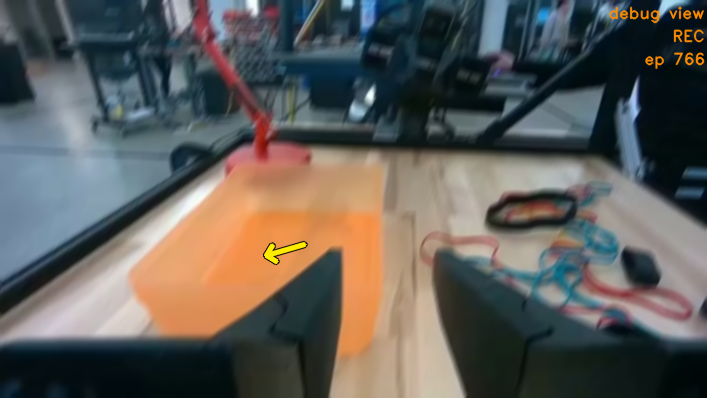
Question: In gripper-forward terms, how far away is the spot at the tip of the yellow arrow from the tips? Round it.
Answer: 0.19 metres

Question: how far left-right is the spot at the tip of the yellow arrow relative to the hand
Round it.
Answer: 0.09 metres to the left

